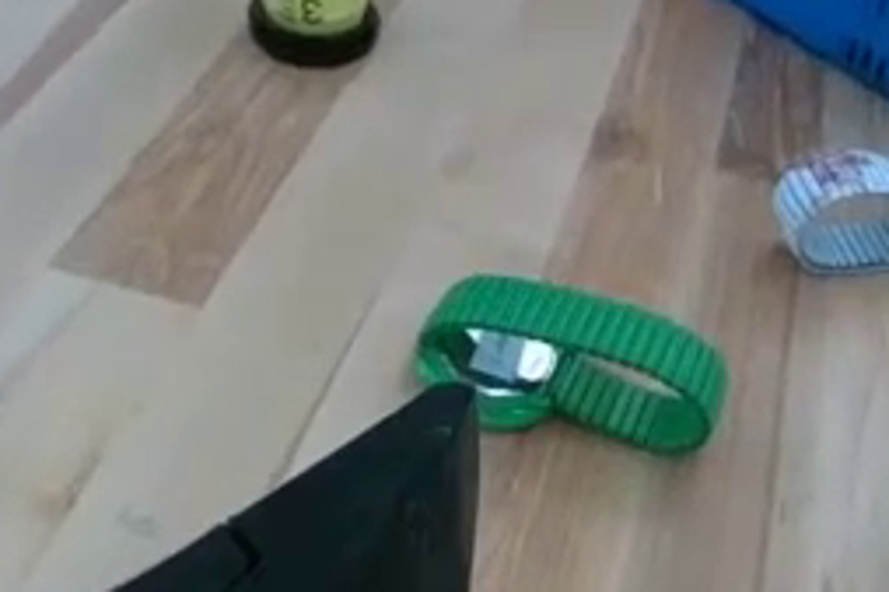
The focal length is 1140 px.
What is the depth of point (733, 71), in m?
0.437
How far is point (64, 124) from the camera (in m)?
0.361
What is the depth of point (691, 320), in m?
0.342
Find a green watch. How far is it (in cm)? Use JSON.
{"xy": [540, 341], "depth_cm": 28.8}
